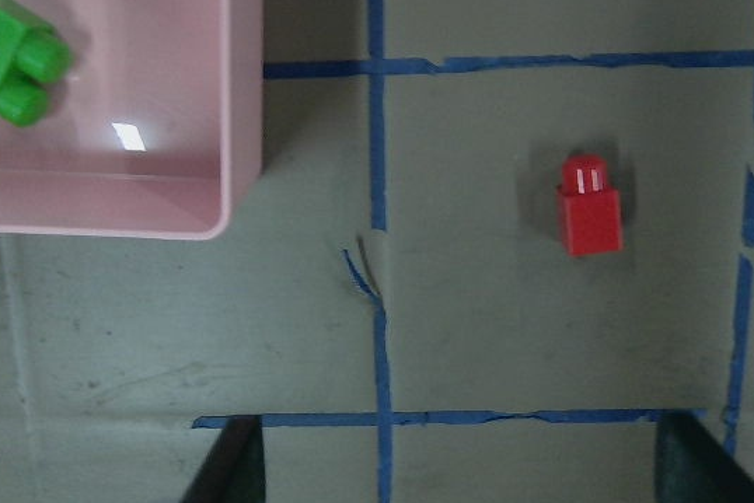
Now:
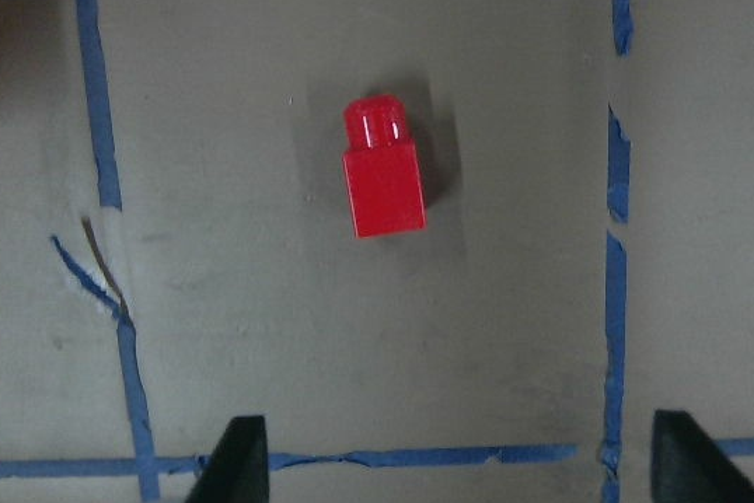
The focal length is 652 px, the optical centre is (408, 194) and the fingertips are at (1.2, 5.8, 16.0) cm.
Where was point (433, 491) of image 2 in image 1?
[596, 440]
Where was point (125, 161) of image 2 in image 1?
[392, 197]
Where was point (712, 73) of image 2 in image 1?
out of view
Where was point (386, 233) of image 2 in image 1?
[593, 254]
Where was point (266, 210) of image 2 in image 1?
[492, 233]
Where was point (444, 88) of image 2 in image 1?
[628, 149]
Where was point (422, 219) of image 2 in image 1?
[618, 245]
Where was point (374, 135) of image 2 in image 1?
[586, 184]
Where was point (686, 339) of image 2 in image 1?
out of view
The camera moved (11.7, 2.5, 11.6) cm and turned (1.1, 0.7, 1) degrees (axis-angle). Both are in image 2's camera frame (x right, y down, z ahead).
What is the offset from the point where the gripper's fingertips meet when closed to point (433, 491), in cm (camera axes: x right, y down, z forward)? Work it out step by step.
Match in image 1: (596, 440)
Lens distortion: small
With the camera's turn undone = (596, 440) rotated by (-1.1, -0.7, -1) degrees = (593, 450)
Disparity in x = 593 - 433 = 160 px
Pixels from centre = 593 - 408 = 185 px
Depth = (focal length × move right - pixels from centre × move ahead) / disparity = (652 × 11.7 - 185 × 11.6) / 160 = (7628.4 - 2146) / 160 = 5482.4 / 160 = 34.3 cm
Right of the camera = (x - centre x) × depth / focal length = (433 - 408) × 34.3 / 652 = 1.3 cm
Down from the camera = (y - centre y) × depth / focal length = (491 - 194) × 34.3 / 652 = 15.6 cm
From the fingertips = (right, down, depth) - fingertips = (1.3, 15.6, 34.3) - (1.2, 5.8, 16.0) = (0.1, 9.8, 18.3) cm
Between the fingers? no
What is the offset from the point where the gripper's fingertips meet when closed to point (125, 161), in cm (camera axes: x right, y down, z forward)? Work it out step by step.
Match in image 1: (392, 197)
Lens distortion: small
With the camera's turn undone = (392, 197) rotated by (-1.1, -0.7, -1) degrees = (384, 210)
Disparity in x = 384 - 125 = 259 px
Pixels from centre = 384 - 408 = -24 px
Depth = (focal length × move right - pixels from centre × move ahead) / disparity = (652 × 11.7 - (-24) × 11.6) / 259 = (7628.4 - (-278.4)) / 259 = 7906.8 / 259 = 30.5 cm
Right of the camera = (x - centre x) × depth / focal length = (125 - 408) × 30.5 / 652 = -13.2 cm
Down from the camera = (y - centre y) × depth / focal length = (161 - 194) × 30.5 / 652 = -1.5 cm
From the fingertips = (right, down, depth) - fingertips = (-13.2, -1.5, 30.5) - (1.2, 5.8, 16.0) = (-14.4, -7.3, 14.5) cm
Between the fingers? no
